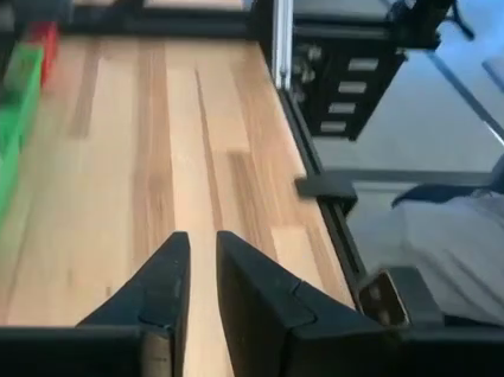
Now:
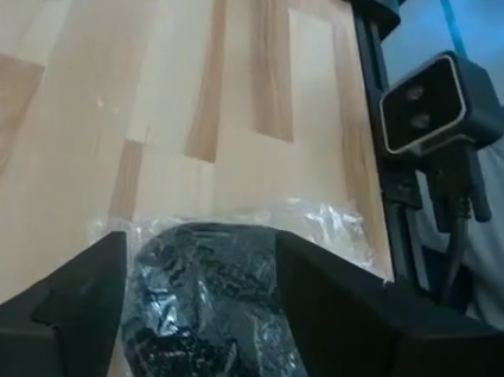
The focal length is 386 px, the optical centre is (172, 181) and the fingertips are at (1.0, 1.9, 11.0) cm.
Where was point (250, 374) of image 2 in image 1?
out of view
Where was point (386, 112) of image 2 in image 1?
[362, 304]
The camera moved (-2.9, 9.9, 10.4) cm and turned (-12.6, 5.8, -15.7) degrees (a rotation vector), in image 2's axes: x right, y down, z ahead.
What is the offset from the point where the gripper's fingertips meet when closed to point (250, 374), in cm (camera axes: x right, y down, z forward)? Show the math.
In image 1: out of view, so can't triangulate
Estimated depth ~ 13.5 cm
Right of the camera = (x - centre x) * depth / focal length = (250 - 172) * 13.5 / 386 = 2.7 cm
Down from the camera = (y - centre y) * depth / focal length = (374 - 181) * 13.5 / 386 = 6.8 cm
From the fingertips = (right, down, depth) - fingertips = (2.7, 6.8, 13.5) - (1.0, 1.9, 11.0) = (1.7, 4.9, 2.5) cm
Would closing now pinch that exact spot? no
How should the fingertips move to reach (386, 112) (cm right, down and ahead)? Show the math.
In image 1: (362, 304)
Lens distortion: small
Without the rotation = (362, 304) rotated by (12.6, -5.8, 15.7) degrees = (282, 250)
Parallax in y = 250 - 112 = 138 px
Pixels from centre = 250 - 181 = 69 px
Depth = (focal length * move down - pixels from centre * move ahead) / parallax = (386 * 9.9 - 69 * 10.4) / 138 = (3821.4 - 717.6) / 138 = 3103.8 / 138 = 22.5 cm
Right of the camera = (x - centre x) * depth / focal length = (386 - 172) * 22.5 / 386 = 12.5 cm
Down from the camera = (y - centre y) * depth / focal length = (112 - 181) * 22.5 / 386 = -4.0 cm
From the fingertips = (right, down, depth) - fingertips = (12.5, -4.0, 22.5) - (1.0, 1.9, 11.0) = (11.5, -5.9, 11.5) cm
Would closing now pinch that exact spot? no
